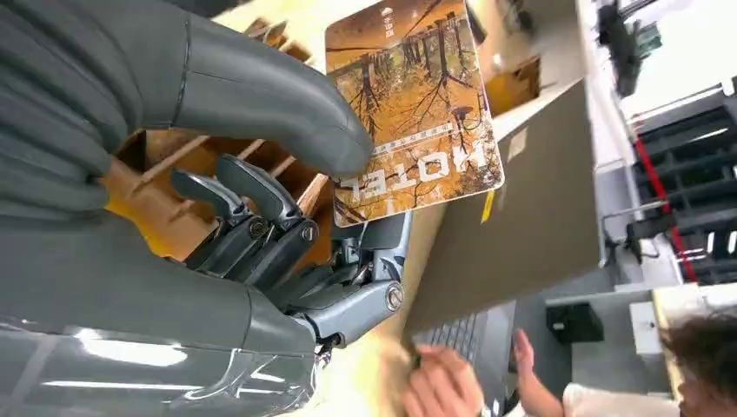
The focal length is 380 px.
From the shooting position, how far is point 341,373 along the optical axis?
0.371 meters

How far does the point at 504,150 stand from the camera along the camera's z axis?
0.575m

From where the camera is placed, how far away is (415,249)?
1.745 ft

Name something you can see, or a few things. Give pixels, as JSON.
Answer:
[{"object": "card", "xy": [412, 114]}]
